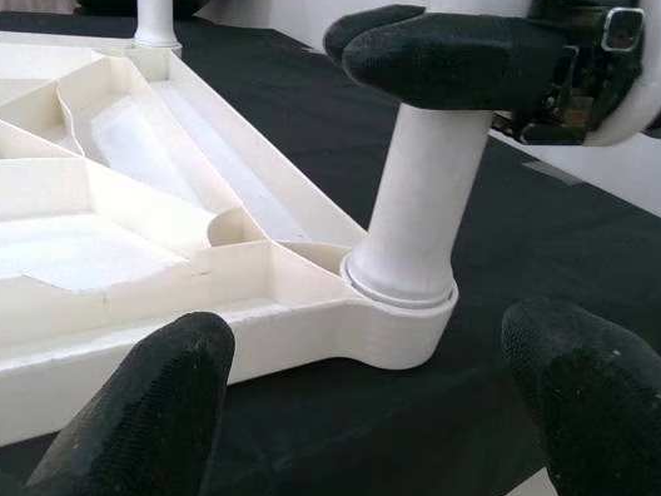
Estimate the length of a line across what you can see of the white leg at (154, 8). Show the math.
Actual size ≈ 3.7 cm
Edge pixels: (138, 8), (173, 8)
Apparent size = 173 - 138 = 35 px
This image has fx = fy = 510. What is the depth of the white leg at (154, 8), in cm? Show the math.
Distance from the camera = focal length × actual size / apparent size = 510 × 3.7 / 35 = 53.9 cm
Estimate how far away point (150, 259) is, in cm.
27.2
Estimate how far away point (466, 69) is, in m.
0.16
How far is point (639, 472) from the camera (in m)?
0.07
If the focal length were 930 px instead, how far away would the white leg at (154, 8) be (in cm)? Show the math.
Distance from the camera = focal length × actual size / apparent size = 930 × 3.7 / 35 = 98.3 cm
